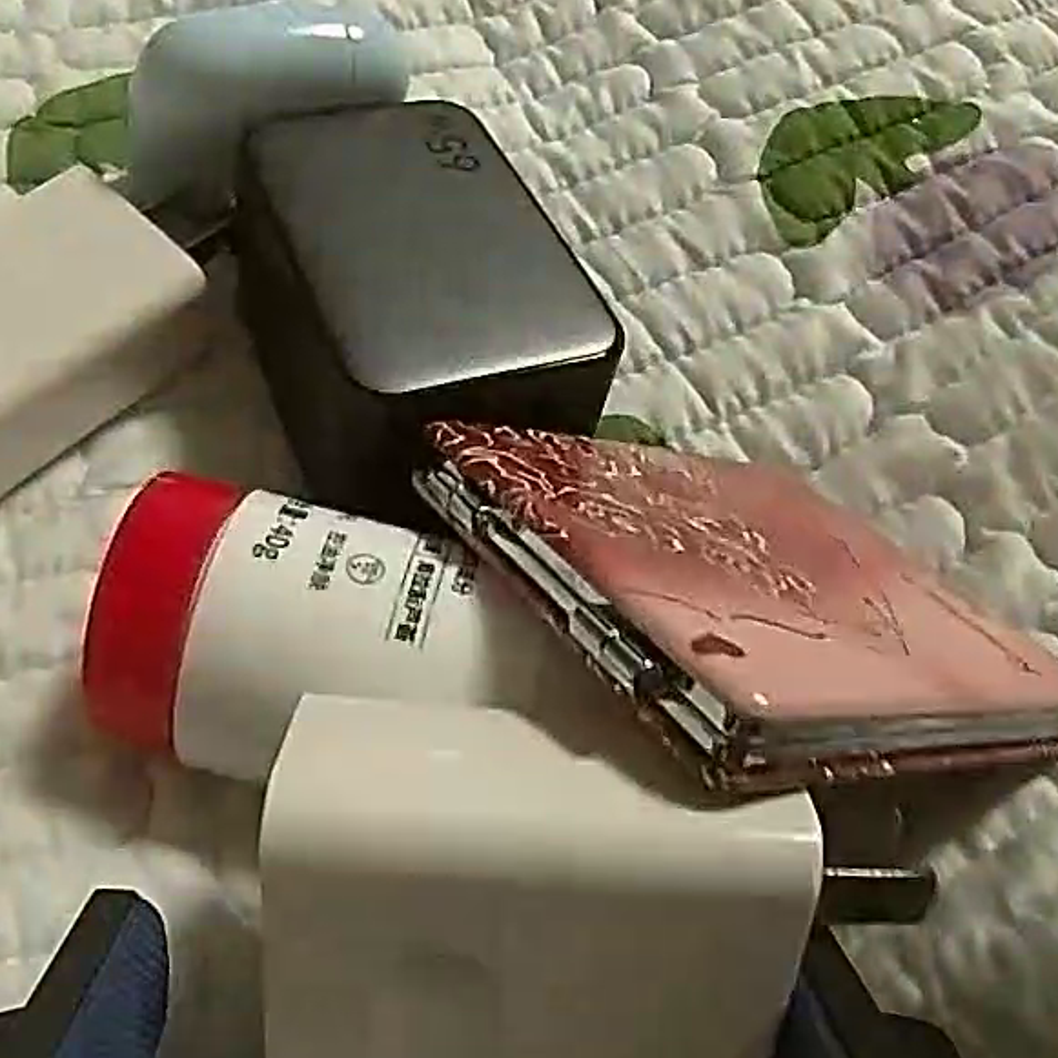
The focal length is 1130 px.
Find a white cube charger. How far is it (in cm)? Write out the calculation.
Pixel: (534, 962)
Edge pixels: (262, 927), (796, 971)
Span in the image = sqrt((796 - 262)^2 + (971 - 927)^2) = 536 px
Actual span ≈ 4.9 cm
Depth = focal length * actual span / span in the image = 1130 * 4.9 / 536 = 10.3 cm
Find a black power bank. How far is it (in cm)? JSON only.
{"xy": [412, 288], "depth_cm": 14.9}
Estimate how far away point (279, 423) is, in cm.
17.3
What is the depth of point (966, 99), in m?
0.187
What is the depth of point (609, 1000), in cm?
9.9
